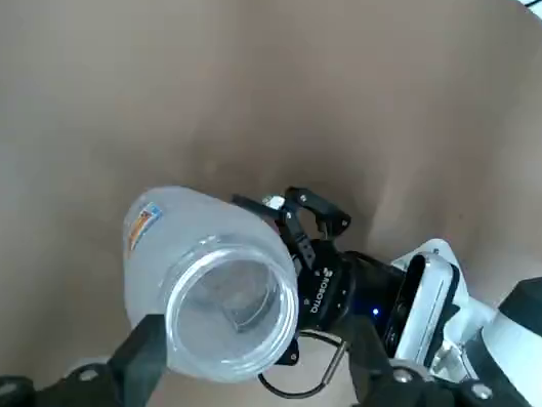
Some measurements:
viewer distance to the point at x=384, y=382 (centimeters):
9.9
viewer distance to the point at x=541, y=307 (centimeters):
31.1
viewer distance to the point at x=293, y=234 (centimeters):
32.6
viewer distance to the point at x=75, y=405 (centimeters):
8.9
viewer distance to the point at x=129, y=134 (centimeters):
37.5
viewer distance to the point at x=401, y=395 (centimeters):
9.3
